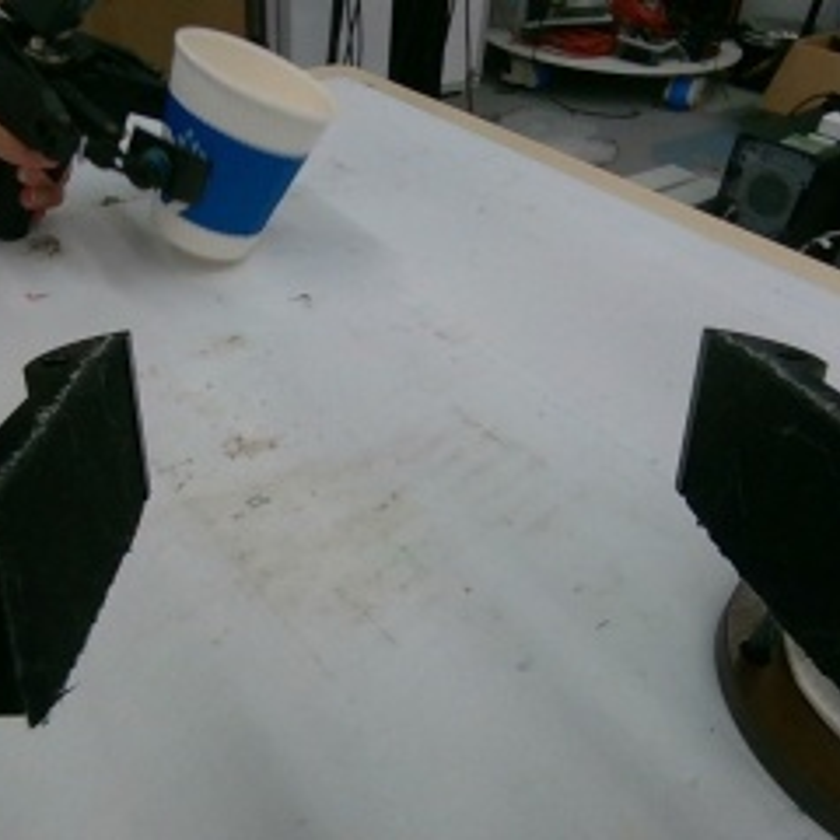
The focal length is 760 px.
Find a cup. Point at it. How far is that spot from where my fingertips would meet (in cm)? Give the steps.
Where the fingertips would meet: pixel (413, 463), depth ≈ 11.2 cm
Cup: pixel (246, 113), depth ≈ 35.2 cm
Ahead = object depth - fingertip depth = 35.2 - 11.2 = 24.0 cm
Right of the fingertips ≈ -5.8 cm
Down from the fingertips ≈ -14.8 cm
Distance = √(ahead² + right² + down²) = √(24.0² + (-5.8)² + (-14.8)²) = 28.8 cm
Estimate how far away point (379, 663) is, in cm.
23.4
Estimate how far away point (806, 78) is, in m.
2.322
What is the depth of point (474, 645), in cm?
24.0
